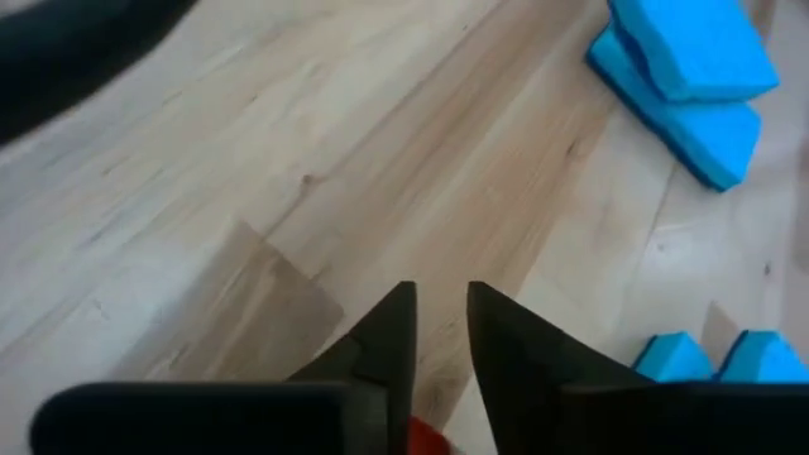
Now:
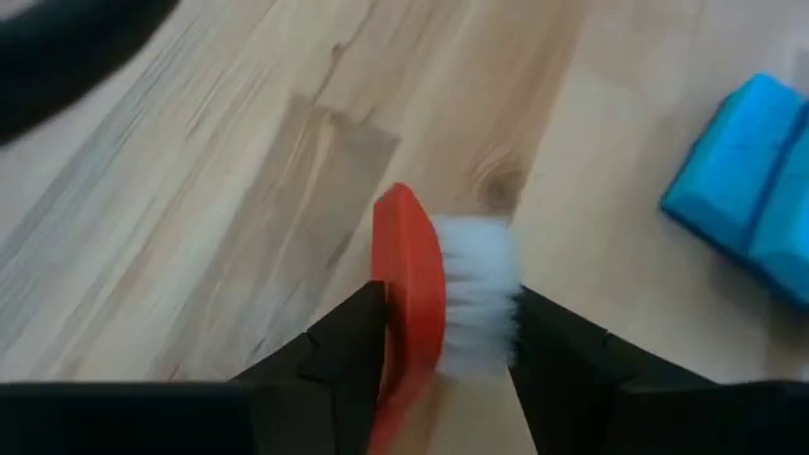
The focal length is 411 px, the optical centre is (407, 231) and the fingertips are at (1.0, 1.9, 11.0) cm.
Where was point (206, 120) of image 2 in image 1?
[127, 220]
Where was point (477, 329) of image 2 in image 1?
out of view
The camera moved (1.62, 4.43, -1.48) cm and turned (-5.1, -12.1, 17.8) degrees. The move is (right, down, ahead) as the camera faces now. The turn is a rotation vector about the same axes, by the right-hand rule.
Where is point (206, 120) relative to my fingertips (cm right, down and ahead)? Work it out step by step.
Match in image 1: (127, 220)
Lens distortion: small
Without the rotation = (127, 220) rotated by (5.1, 12.1, -17.8) degrees = (242, 251)
Shift in y = 251 - 120 = 131 px
Pixels from centre = 251 - 231 = 20 px
Depth = (focal length * move down - pixels from centre * move ahead) / shift = (411 * 4.43 - 20 * (-1.48)) / 131 = (1820.73 - (-29.6)) / 131 = 1850.33 / 131 = 14.1 cm
Right of the camera = (x - centre x) * depth / focal length = (206 - 407) * 14.1 / 411 = -6.9 cm
Down from the camera = (y - centre y) * depth / focal length = (120 - 231) * 14.1 / 411 = -3.8 cm
From the fingertips = (right, down, depth) - fingertips = (-6.9, -3.8, 14.1) - (1.0, 1.9, 11.0) = (-7.9, -5.7, 3.1) cm
Between the fingers? no
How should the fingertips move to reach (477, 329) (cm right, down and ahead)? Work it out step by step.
Match in image 1: out of view, so can't triangulate
Estimated depth: about 9.0 cm
Right of the camera = (x - centre x) * depth / focal length = (477 - 407) * 9.0 / 411 = 1.5 cm
Down from the camera = (y - centre y) * depth / focal length = (329 - 231) * 9.0 / 411 = 2.1 cm
From the fingertips = (right, down, depth) - fingertips = (1.5, 2.1, 9.0) - (1.0, 1.9, 11.0) = (0.5, 0.2, -2.0) cm
Between the fingers? yes
